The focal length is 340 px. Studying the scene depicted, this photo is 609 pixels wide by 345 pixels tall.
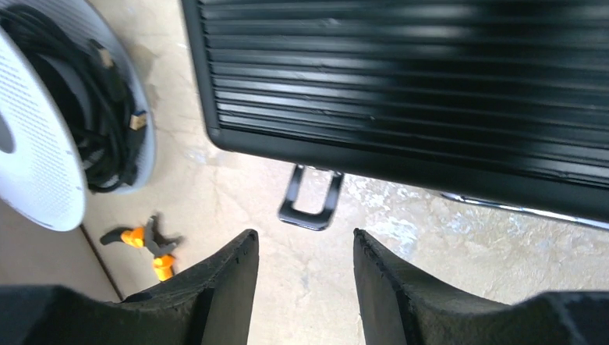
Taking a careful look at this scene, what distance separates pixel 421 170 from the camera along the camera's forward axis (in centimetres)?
11.5

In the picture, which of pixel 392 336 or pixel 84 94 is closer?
pixel 392 336

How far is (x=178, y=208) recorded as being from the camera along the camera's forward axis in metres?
0.310

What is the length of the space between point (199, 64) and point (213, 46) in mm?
11

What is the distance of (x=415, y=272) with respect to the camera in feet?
0.304

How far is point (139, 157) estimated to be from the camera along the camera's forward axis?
0.293 meters

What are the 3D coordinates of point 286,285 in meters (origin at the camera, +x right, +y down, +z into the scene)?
(-0.015, 0.097, 0.290)

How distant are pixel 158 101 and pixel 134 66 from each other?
1.13 inches

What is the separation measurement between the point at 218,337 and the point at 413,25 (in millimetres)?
98

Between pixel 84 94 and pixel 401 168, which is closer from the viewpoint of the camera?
pixel 401 168

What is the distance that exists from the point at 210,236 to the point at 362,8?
25.5cm

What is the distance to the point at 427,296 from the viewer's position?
73 millimetres

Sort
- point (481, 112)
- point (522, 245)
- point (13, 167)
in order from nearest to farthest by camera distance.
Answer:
1. point (481, 112)
2. point (522, 245)
3. point (13, 167)

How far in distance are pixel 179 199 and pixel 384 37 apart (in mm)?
250

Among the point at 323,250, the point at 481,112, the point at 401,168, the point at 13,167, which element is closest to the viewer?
the point at 481,112

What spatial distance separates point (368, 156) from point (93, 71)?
0.214 m

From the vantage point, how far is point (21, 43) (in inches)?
10.36

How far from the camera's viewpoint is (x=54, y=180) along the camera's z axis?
9.70 inches

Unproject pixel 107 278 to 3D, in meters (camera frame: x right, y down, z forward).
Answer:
(-0.269, 0.144, 0.457)

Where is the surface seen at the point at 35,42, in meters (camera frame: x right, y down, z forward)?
(-0.203, -0.098, 0.258)

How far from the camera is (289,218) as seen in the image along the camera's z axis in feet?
0.487

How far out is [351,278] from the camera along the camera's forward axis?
25.0 cm

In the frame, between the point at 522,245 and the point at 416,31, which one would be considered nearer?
the point at 416,31
